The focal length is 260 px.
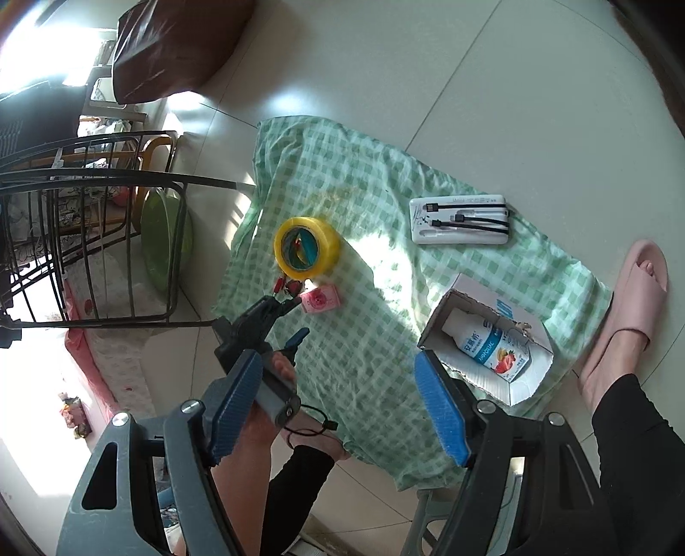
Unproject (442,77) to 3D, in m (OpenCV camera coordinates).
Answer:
(0.166, -0.331, 0.291)

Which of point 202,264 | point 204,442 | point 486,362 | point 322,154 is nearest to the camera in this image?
point 204,442

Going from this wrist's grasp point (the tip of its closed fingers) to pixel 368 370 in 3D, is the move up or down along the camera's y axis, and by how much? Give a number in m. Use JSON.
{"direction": "down", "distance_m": 0.117}

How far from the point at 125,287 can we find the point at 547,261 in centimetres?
93.6

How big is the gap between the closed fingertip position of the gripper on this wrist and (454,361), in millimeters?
236

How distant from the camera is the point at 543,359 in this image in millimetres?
241

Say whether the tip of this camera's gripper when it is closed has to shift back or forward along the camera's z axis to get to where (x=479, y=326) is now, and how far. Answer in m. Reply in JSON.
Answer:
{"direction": "forward", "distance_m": 0.185}

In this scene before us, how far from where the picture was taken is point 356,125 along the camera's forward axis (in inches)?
15.35

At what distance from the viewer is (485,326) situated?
312 mm

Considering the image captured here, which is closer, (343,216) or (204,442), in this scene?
(204,442)

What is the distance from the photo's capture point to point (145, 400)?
0.740 m

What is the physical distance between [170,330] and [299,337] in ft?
1.855

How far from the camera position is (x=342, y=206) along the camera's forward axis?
435 millimetres

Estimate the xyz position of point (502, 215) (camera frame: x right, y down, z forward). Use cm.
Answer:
(21.9, -9.6, 28.9)

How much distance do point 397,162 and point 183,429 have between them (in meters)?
0.390

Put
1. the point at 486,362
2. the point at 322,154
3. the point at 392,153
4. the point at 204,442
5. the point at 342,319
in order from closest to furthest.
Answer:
the point at 204,442 → the point at 486,362 → the point at 392,153 → the point at 322,154 → the point at 342,319

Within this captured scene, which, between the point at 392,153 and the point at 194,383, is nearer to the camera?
the point at 392,153

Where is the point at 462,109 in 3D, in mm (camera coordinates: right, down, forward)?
(187, -266, 293)

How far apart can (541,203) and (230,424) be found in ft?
1.330

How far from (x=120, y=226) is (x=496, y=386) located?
3.906 ft

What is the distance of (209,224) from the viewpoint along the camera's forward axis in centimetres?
67.8

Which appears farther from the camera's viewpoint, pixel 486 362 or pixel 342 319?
pixel 342 319

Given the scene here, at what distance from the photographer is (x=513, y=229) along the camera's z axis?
0.296 metres

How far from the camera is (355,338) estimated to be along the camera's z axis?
0.479m

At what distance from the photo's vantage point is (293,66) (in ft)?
1.390

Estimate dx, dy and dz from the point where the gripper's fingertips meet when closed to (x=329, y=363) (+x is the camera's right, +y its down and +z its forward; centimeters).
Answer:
(-1.7, 11.7, 39.4)

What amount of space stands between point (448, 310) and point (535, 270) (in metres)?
0.146
